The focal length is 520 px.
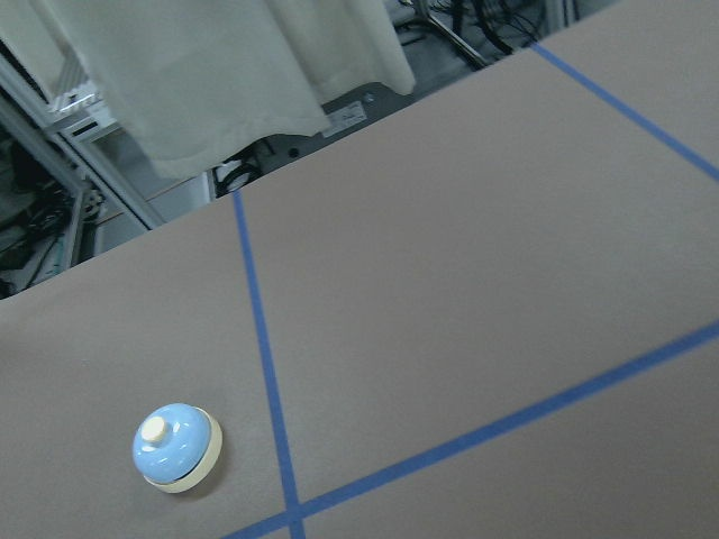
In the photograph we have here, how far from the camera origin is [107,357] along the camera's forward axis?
538 mm

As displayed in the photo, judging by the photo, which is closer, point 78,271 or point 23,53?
point 78,271

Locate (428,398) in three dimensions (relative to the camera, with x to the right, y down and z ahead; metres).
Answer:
(0.050, 0.091, 0.375)

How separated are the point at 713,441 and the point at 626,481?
54mm

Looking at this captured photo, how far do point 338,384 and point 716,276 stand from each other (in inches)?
11.06

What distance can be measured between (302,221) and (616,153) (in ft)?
1.033

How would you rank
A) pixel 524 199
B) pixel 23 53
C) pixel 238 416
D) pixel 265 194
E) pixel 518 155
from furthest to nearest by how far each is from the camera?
pixel 23 53 > pixel 265 194 > pixel 518 155 > pixel 524 199 > pixel 238 416

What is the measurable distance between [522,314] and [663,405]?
110 mm

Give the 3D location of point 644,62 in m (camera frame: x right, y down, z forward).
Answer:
(0.296, -0.218, 0.541)

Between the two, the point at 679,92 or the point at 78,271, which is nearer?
the point at 679,92

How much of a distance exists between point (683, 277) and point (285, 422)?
30.9 centimetres

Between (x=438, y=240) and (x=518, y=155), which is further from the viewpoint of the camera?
(x=518, y=155)

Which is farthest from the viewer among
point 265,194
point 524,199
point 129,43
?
point 129,43

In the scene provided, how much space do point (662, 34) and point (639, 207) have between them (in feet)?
0.880

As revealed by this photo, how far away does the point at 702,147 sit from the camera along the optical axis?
0.438 metres

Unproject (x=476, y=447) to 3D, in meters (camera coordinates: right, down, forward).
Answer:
(0.076, 0.114, 0.339)

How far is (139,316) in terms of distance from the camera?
0.564 metres

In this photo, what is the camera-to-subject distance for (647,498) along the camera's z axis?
0.941ft

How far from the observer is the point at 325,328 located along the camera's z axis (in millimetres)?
455

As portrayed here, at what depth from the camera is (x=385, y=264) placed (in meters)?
0.480

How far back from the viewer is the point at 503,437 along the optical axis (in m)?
0.337

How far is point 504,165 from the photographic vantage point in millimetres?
512

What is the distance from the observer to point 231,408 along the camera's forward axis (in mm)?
434
